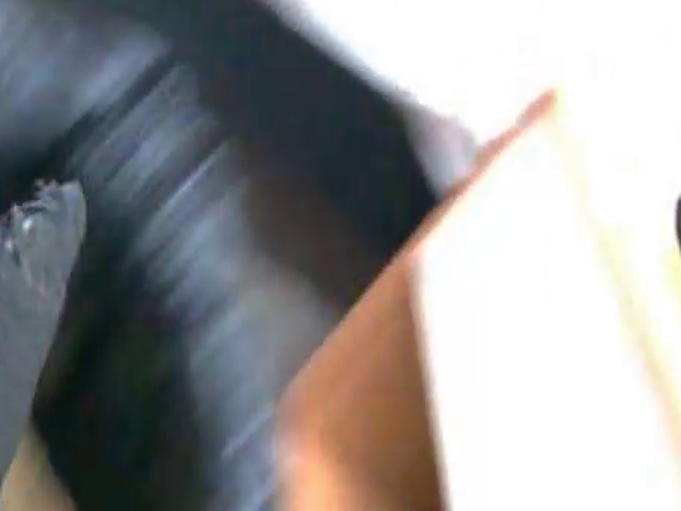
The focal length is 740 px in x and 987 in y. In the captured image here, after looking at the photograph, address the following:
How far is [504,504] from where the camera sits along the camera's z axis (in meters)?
0.431

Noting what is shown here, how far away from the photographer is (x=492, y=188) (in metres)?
0.535

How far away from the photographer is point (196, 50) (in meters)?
0.620

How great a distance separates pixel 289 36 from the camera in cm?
61.7

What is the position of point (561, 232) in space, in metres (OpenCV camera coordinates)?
(0.136, -0.011, 0.460)

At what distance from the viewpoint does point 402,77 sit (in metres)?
0.555

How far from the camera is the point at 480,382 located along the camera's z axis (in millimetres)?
478

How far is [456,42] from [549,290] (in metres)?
0.155

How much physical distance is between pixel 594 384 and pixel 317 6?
269 millimetres

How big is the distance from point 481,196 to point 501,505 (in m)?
0.179

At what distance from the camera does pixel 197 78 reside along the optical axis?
0.642m

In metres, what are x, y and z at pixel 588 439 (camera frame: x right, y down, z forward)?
(0.128, 0.071, 0.390)

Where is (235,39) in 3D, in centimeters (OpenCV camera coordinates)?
(-8.9, -13.7, 61.5)

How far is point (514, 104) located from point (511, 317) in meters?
0.135

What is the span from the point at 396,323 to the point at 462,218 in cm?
11.8

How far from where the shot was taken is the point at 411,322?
63.7 cm

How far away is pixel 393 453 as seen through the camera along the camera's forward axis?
0.724 metres
